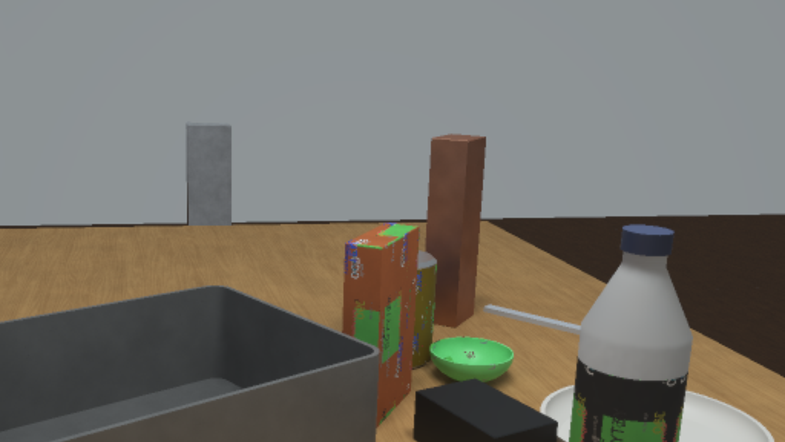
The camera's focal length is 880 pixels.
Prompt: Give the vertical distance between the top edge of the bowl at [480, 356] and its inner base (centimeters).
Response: 2

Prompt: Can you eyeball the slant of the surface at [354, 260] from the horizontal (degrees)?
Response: 90

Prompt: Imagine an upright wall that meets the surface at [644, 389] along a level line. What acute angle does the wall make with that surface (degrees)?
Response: 0

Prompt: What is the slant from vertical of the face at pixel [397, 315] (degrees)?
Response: 0

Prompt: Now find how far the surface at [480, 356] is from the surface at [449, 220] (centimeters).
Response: 18

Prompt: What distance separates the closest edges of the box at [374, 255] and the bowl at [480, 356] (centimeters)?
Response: 3

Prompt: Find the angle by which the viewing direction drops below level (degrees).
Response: 11

